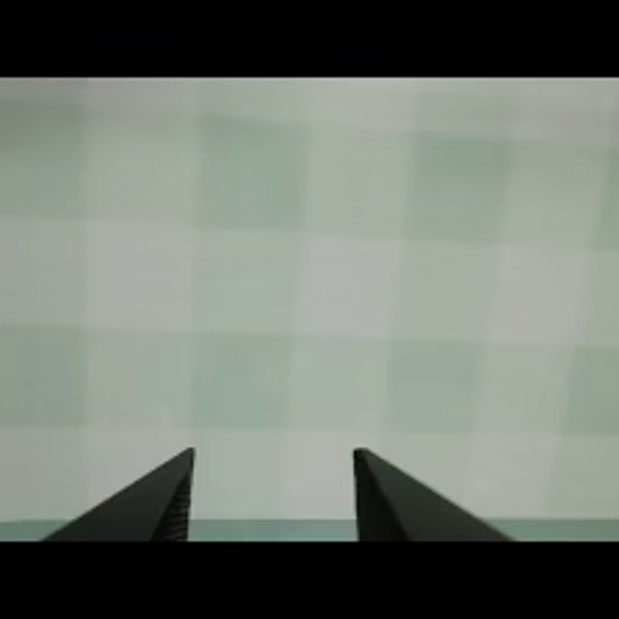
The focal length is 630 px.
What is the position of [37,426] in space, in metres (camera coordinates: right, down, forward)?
(-0.096, 0.035, 0.264)

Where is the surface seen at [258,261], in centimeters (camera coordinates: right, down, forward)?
(-0.4, -3.4, 26.3)

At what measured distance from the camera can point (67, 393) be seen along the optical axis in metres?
0.262

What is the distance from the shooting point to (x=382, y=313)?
0.277 metres

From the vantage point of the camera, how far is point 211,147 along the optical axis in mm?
249

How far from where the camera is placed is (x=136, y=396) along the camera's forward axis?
0.267 m

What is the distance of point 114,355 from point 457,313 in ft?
0.493

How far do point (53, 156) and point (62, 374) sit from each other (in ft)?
0.283

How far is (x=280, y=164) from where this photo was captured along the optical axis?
0.255 metres

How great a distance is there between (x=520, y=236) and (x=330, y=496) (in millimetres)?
144

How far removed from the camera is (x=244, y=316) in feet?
0.876

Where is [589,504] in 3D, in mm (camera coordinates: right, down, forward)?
(158, 79, 312)

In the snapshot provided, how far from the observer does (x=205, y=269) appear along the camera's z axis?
0.260 meters

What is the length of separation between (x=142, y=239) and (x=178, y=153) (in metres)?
0.036

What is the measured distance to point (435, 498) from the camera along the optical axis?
0.154m

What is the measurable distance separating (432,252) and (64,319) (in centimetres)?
15.7

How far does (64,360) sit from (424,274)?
15.6 centimetres

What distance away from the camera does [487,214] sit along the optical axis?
274mm
